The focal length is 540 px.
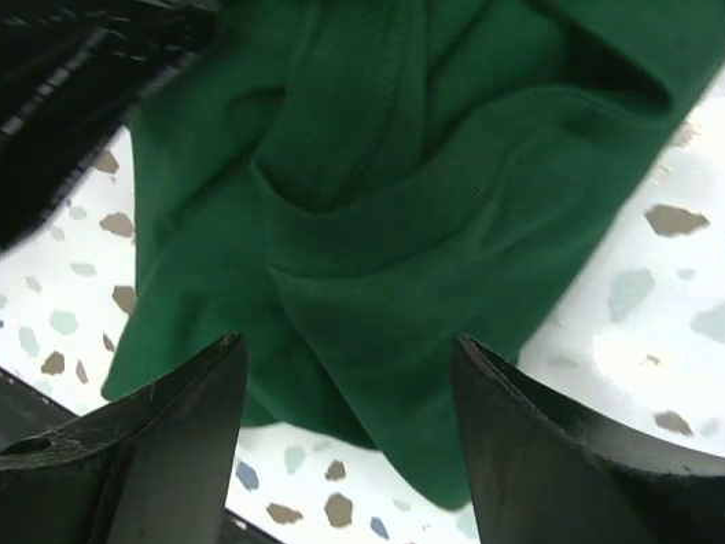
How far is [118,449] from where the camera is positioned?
0.071 m

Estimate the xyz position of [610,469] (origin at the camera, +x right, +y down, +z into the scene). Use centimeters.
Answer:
(2.7, 2.2, 5.9)

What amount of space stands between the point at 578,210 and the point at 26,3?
14.8 centimetres

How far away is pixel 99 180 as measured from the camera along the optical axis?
26.1 centimetres

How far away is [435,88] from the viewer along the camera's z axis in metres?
0.142

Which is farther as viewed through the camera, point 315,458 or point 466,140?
point 315,458

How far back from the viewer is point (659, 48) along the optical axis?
131 millimetres

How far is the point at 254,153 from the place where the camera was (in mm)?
165

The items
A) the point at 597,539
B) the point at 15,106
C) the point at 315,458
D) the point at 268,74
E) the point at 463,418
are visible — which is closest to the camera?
the point at 597,539

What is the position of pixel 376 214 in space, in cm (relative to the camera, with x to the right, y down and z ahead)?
(0.4, -1.6, 15.0)

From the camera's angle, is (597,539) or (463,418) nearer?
(597,539)

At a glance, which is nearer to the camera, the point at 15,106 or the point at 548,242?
the point at 15,106

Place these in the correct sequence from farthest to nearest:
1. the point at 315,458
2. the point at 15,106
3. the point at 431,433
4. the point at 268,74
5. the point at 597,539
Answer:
the point at 315,458
the point at 431,433
the point at 268,74
the point at 15,106
the point at 597,539

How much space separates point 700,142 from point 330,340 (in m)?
0.141

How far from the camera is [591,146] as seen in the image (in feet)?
0.499

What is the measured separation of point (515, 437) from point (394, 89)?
90mm

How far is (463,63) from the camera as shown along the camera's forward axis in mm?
138

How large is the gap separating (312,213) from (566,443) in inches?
3.90

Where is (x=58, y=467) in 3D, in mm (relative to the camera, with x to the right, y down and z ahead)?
(-33, 21, 57)

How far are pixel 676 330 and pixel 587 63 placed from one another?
111 mm

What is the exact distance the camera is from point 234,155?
0.171 m

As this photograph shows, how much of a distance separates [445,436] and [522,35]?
12.7 centimetres

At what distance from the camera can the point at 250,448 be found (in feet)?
0.871
